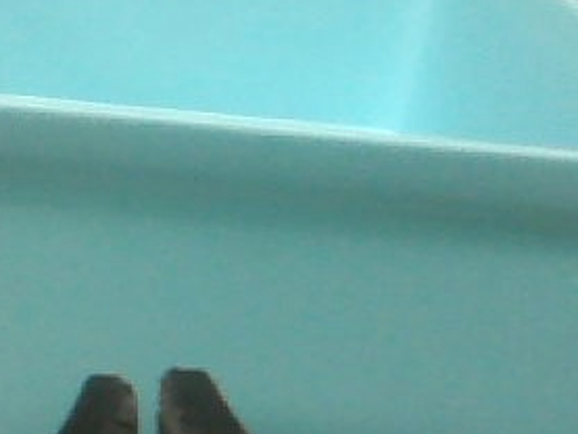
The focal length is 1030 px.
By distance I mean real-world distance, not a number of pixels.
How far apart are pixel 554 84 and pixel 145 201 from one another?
0.525 ft

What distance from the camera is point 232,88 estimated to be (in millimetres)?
478

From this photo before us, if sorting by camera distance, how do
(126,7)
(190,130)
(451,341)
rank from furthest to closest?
1. (126,7)
2. (451,341)
3. (190,130)

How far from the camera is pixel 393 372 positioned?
0.648ft

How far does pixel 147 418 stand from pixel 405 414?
11.0 cm

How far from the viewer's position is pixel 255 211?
18.1 centimetres

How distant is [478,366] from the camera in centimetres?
19.7

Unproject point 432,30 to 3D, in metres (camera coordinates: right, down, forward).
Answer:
(0.061, -0.080, 0.455)

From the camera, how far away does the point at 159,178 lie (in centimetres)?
17.7

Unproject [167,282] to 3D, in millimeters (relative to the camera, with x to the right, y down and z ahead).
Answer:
(-22, 12, 187)

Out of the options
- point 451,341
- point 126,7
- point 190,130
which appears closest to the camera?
point 190,130

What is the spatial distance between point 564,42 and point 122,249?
163 millimetres

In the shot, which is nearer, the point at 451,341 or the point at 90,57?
the point at 451,341

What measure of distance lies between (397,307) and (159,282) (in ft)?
0.142

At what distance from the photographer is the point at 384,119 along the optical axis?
0.487 meters

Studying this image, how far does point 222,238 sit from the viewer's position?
0.183 meters

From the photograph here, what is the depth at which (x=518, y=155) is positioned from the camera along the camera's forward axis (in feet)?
0.580

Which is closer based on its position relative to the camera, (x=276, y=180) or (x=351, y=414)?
(x=276, y=180)

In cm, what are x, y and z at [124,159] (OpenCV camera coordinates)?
(-2.8, -1.0, 17.5)

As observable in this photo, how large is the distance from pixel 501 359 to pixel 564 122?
0.109m

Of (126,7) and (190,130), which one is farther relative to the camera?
(126,7)

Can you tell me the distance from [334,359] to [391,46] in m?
0.301

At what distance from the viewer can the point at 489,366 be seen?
197 mm
